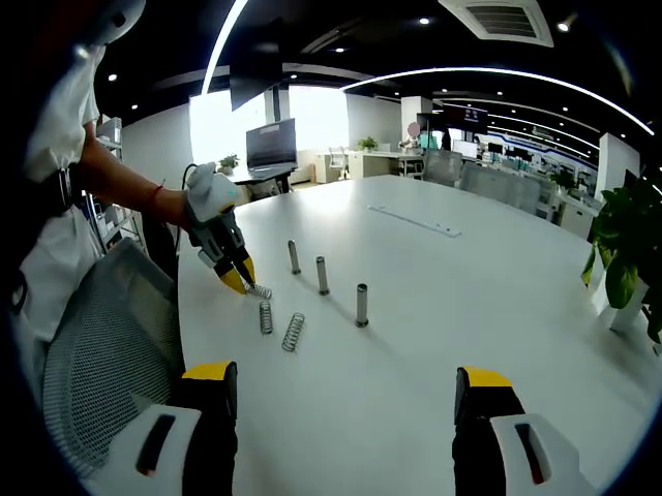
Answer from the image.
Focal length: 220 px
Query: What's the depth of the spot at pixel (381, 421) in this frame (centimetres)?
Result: 16.0
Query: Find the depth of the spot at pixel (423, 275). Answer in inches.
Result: 13.8
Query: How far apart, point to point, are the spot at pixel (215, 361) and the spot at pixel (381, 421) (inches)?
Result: 7.8
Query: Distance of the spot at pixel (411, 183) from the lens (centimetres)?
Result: 103.6
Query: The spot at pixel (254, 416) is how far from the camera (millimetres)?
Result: 163
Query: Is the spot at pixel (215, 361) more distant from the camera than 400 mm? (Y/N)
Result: N
